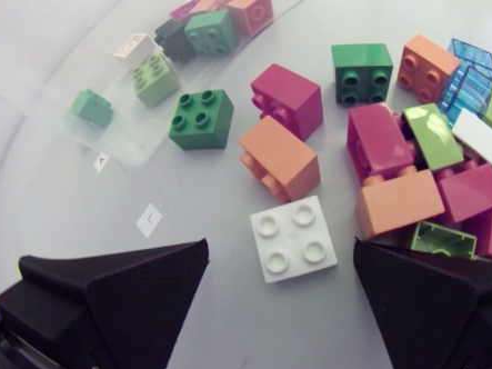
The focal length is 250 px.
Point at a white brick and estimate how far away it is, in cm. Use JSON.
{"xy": [293, 238], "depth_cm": 10.4}
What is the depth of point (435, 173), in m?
0.093
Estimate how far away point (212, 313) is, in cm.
11.7
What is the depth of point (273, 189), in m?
0.107
